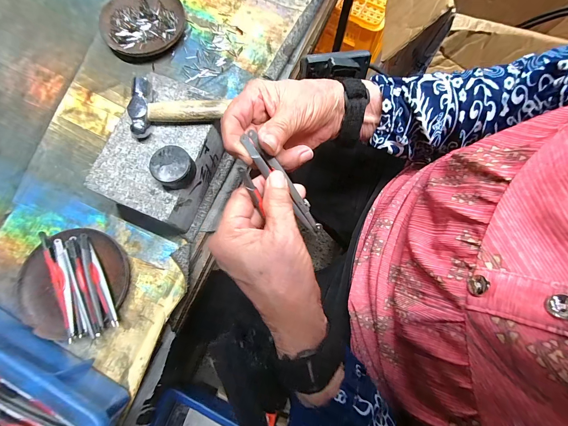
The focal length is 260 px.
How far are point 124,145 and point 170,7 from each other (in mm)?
245

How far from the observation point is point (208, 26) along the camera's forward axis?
377 millimetres

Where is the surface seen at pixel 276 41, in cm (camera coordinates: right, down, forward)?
(-1.1, -24.7, 37.2)

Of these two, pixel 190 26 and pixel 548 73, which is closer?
pixel 548 73

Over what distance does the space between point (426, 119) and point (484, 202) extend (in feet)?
0.376

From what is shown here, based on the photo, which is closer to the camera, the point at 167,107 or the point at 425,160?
the point at 167,107

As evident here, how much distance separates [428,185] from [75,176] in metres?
0.403

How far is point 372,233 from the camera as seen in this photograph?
0.281m

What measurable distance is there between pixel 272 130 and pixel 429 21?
0.984 ft

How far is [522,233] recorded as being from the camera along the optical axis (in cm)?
15.0

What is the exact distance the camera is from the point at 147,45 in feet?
1.172

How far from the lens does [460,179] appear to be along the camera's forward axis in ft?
0.671

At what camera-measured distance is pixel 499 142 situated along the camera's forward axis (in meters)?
0.187

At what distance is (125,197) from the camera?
256 mm

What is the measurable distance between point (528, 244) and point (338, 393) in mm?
144

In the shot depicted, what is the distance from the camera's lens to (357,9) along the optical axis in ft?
2.483

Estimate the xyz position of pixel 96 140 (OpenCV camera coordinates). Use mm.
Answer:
(-242, -93, 334)

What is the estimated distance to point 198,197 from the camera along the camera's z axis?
299mm

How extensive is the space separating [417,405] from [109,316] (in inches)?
11.46

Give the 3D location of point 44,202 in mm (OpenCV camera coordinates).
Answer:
(-288, -13, 312)

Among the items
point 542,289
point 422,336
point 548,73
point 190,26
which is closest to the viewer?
point 542,289

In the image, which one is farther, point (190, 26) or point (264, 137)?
point (190, 26)

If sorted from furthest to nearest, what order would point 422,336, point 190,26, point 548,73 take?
point 190,26
point 548,73
point 422,336
